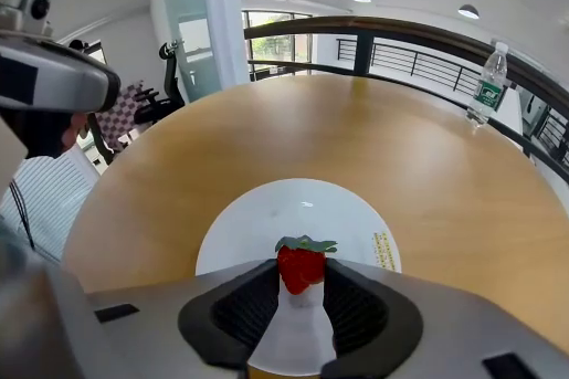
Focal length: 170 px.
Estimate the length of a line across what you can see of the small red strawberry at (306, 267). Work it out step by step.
Physical size ~ 3.1 cm
Edges: (306, 235), (306, 290)
Size in pixels = 290 - 235 = 55 px
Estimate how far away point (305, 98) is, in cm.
36.2
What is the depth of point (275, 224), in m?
0.133
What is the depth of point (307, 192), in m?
0.156
